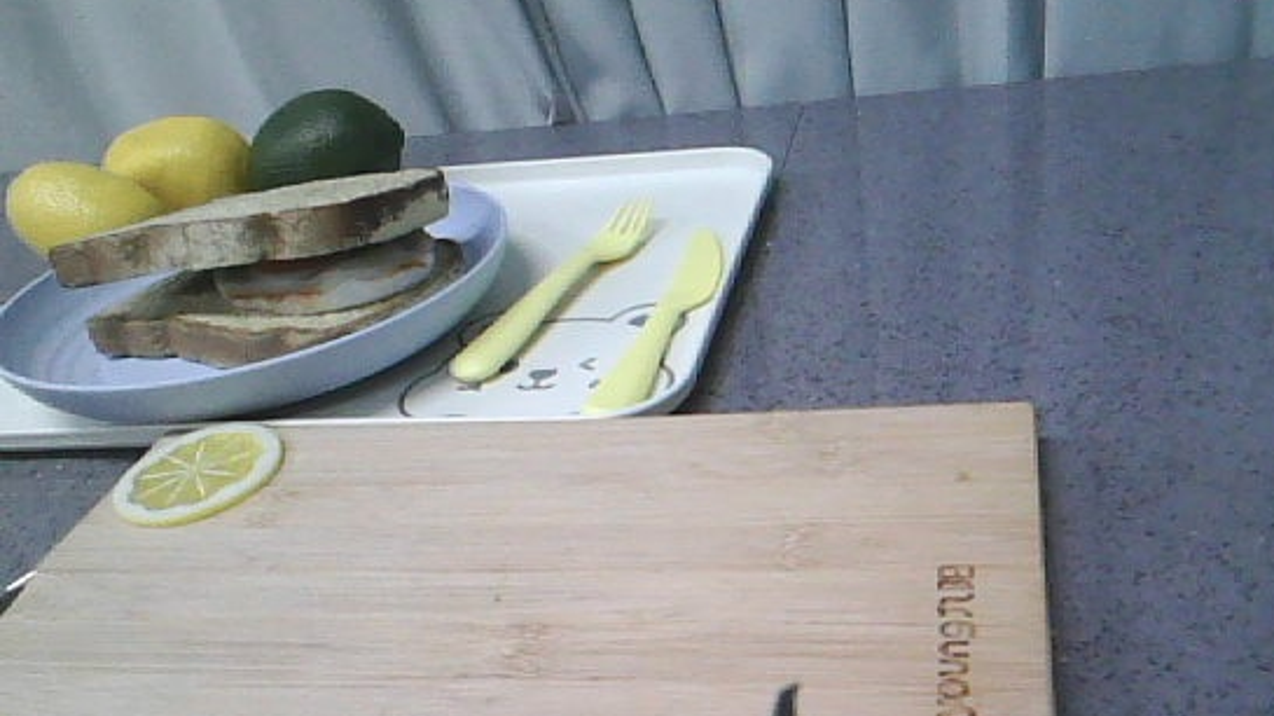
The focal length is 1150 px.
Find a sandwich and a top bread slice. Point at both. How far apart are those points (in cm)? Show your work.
Sandwich: at (284, 270), depth ≈ 47.3 cm
Top bread slice: at (330, 216), depth ≈ 45.0 cm
Offset in the image plane ≈ 3.1 cm
Depth offset = 47.3 − 45.0 = 2.3 cm
Total distance = √(offset in the image plane² + depth offset²) = √(3.1² + 2.3²) = 3.9 cm
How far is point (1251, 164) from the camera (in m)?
0.54
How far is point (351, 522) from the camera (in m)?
0.38
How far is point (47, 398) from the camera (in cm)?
45.2
